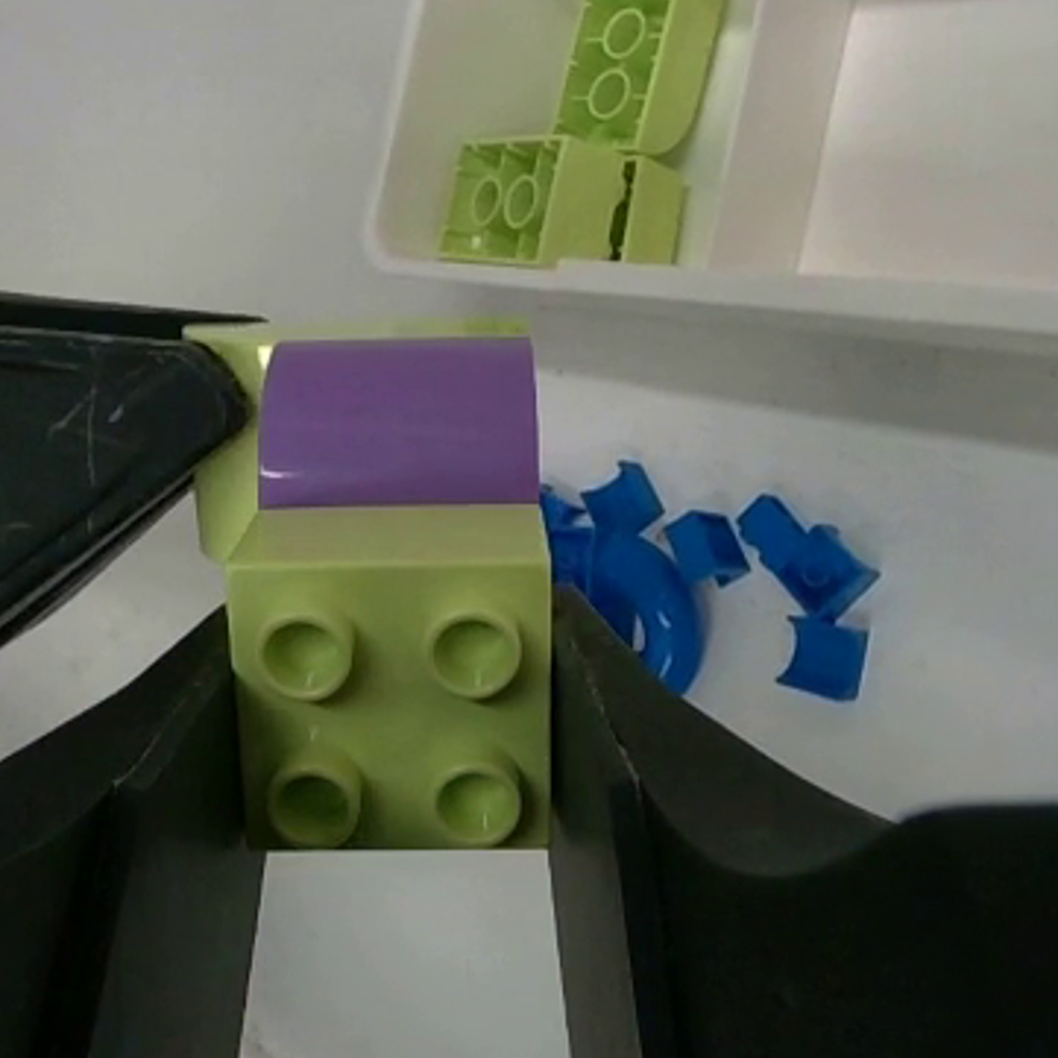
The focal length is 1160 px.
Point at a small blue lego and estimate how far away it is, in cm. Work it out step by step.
Position in the image: (827, 663)
Edge pixels: (816, 697), (831, 622)
Apparent size = sqrt((831 - 816)^2 + (697 - 622)^2) = 76 px
Physical size ≈ 1.7 cm
Distance from the camera = focal length * physical size / apparent size = 1160 * 1.7 / 76 = 25.9 cm
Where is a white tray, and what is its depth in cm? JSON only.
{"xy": [1003, 115], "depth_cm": 24.5}
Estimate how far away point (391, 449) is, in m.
0.129
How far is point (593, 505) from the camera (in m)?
0.306
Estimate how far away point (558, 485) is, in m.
0.324
